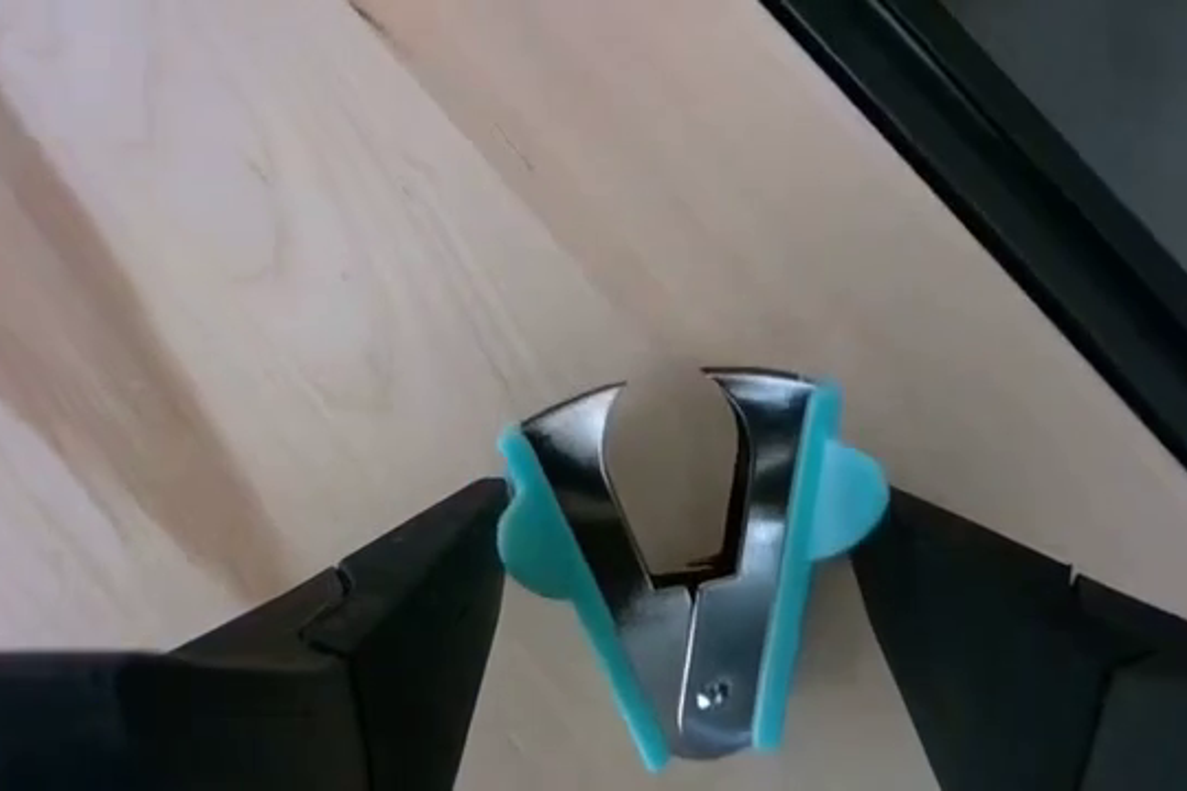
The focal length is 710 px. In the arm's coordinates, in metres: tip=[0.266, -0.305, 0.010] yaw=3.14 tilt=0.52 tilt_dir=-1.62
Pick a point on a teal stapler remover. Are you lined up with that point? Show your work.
Teal stapler remover: pixel (680, 581)
Where the gripper would land: (679, 525)
Gap right in the image ~ -0.001 m
Gap up in the image ~ -0.007 m
Image right, in the arm's axes = (cos(yaw), sin(yaw)) = (cos(3.14), sin(3.14)) = (-1.000, 0.002)
Image up, in the arm's axes = (-sin(yaw), cos(yaw)) = (-0.002, -1.000)
Move = gap right * image right + gap up * image up = -0.001 * (-1.000, 0.002) + (-0.007) * (-0.002, -1.000) = (0.001, 0.007) m
Target = tip + move = (0.266, -0.305) + (0.001, 0.007) = (0.267, -0.298) m
Distance to move = sqrt(0.001**2 + 0.007**2) = 0.007 m
Lined up (within 0.02 m)? 0.007 < 0.02, so yes
